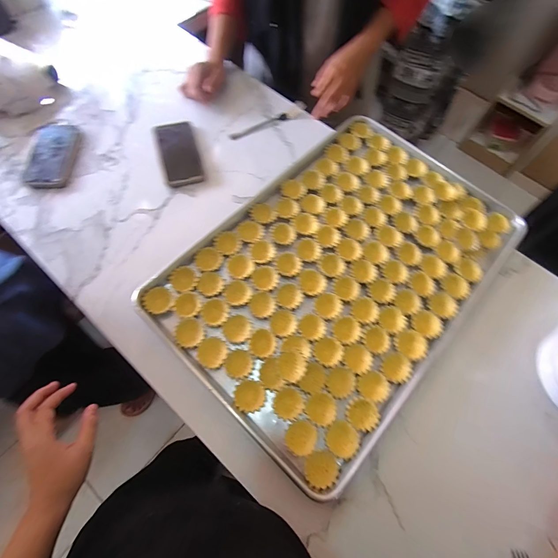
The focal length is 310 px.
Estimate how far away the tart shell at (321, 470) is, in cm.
41.2
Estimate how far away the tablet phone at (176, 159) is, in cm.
61.8
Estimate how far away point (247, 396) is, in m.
0.433
